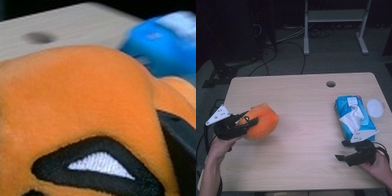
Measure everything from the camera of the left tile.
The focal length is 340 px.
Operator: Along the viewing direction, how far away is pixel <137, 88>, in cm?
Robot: 10.1
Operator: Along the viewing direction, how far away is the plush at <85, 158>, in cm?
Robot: 8.4
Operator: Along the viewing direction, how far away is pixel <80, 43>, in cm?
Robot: 57.7
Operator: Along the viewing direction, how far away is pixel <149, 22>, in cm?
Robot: 48.8
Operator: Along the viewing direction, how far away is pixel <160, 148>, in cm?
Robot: 9.0
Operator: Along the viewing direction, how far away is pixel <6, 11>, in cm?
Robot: 159.9
